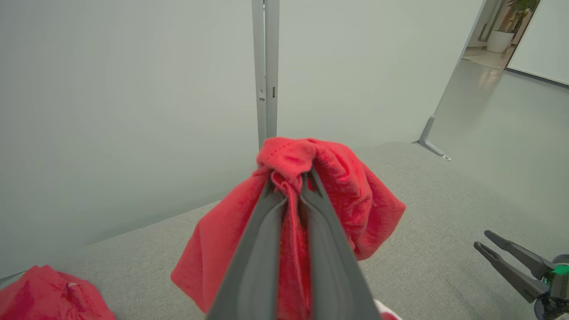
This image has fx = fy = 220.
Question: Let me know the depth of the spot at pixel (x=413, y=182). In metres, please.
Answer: 0.574m.

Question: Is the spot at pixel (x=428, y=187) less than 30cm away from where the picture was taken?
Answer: No.

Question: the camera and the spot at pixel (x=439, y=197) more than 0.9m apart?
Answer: No.

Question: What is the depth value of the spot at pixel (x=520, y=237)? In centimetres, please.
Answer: 45.4cm.

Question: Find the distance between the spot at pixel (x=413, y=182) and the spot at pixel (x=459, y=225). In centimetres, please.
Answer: 14.2cm.

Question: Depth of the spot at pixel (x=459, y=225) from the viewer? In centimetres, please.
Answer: 46.5cm.

